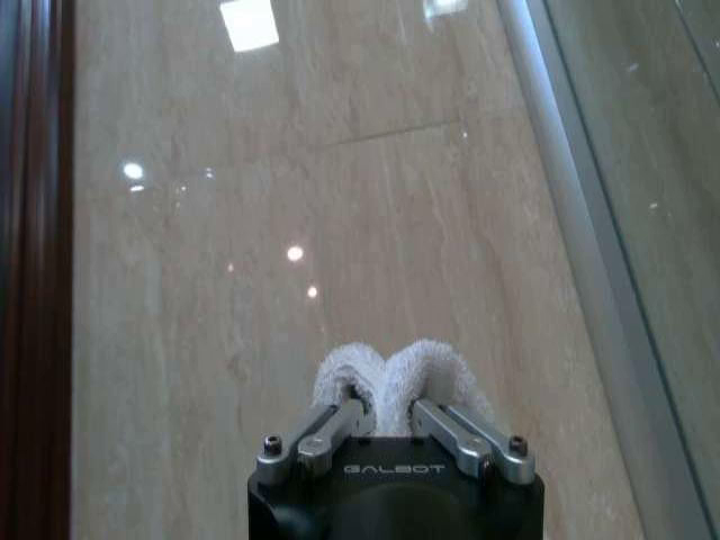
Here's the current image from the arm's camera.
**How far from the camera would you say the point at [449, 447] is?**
14.2 cm.

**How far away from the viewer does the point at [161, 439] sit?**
36.7 cm.

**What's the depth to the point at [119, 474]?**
36.1 cm.

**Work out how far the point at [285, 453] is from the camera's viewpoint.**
13.2 cm.

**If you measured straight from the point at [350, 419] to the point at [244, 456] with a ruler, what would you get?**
24.5 cm.

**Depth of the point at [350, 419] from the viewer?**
15.9 cm.

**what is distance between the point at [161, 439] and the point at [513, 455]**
35.5 cm.

